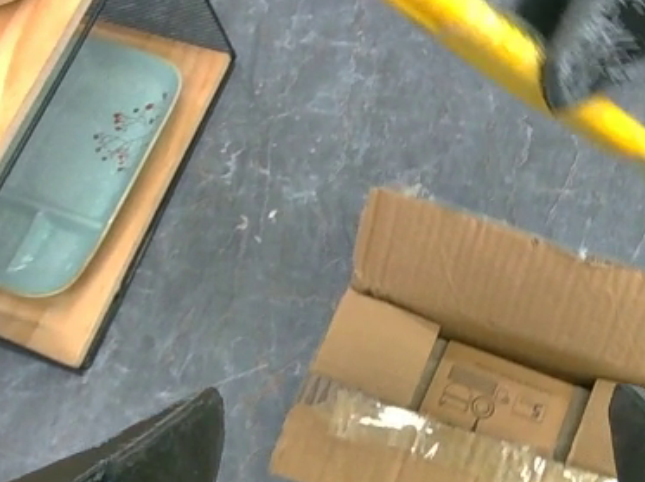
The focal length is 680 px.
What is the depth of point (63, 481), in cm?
9.4
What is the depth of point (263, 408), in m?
0.49
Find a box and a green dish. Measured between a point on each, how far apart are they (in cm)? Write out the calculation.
Box: pixel (464, 310), depth: about 36.5 cm
Green dish: pixel (49, 220), depth: about 51.7 cm
Difference in the image plane: about 31.7 cm
Depth difference = 51.7 - 36.5 = 15.2 cm
Total distance = sqrt(difference in the image plane^2 + depth difference^2) = sqrt(31.7^2 + 15.2^2) = 35.2 cm
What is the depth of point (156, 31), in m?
0.58
